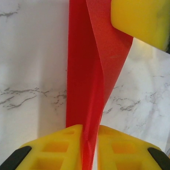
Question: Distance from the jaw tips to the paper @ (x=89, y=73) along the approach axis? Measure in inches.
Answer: 0.7 inches

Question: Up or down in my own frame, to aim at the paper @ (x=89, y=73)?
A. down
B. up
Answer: B

